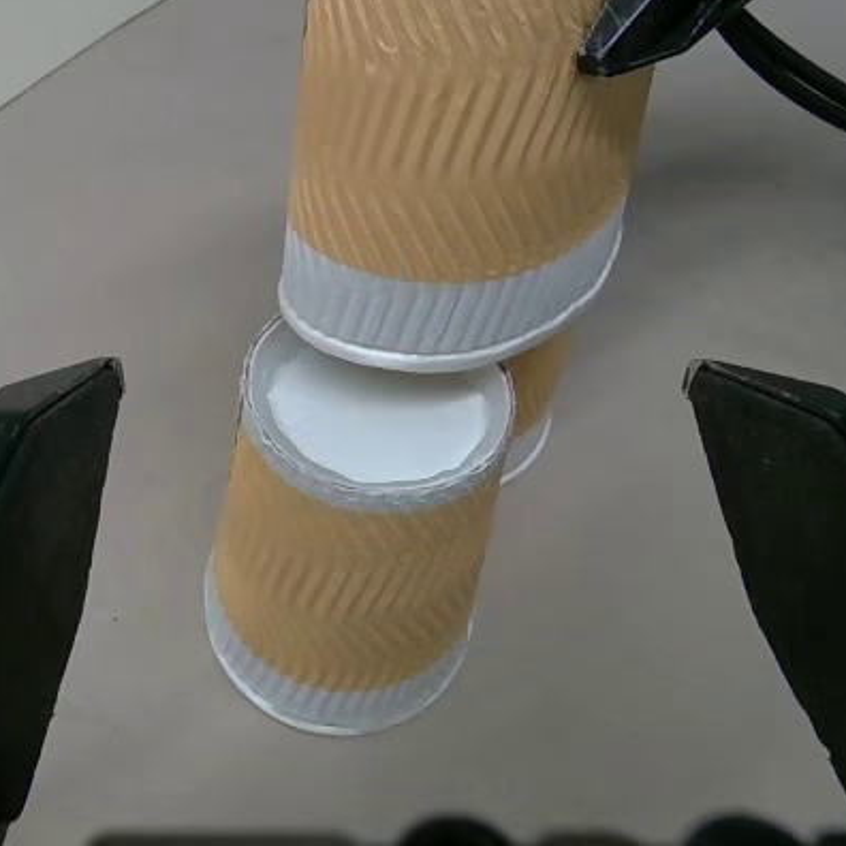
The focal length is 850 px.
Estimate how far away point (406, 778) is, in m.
0.19
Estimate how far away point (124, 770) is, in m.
0.18
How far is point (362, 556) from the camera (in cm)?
16.0
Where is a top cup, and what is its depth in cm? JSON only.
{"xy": [462, 167], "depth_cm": 13.2}
